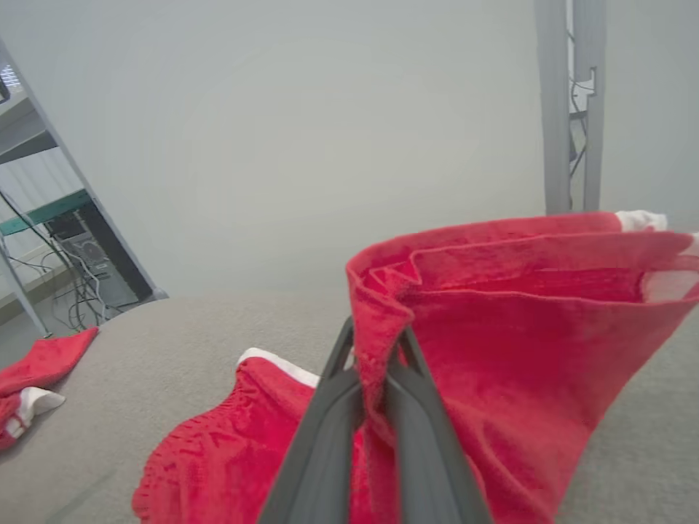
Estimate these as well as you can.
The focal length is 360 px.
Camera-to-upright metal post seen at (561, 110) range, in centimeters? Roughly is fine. 47
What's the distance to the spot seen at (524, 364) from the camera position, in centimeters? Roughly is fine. 13
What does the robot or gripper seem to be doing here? It seems to be picking up or handling a piece of cloth, perhaps to fold or sort it.
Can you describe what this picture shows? A dark two-fingered gripper pinches red fabric with white trim above a grey surface, with more red cloth nearby, a pale panel behind and some cables and equipment at the left.
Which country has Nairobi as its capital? Kenya
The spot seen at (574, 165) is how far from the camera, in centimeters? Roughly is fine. 49
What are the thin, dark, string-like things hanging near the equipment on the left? Cables
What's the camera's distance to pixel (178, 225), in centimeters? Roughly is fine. 86
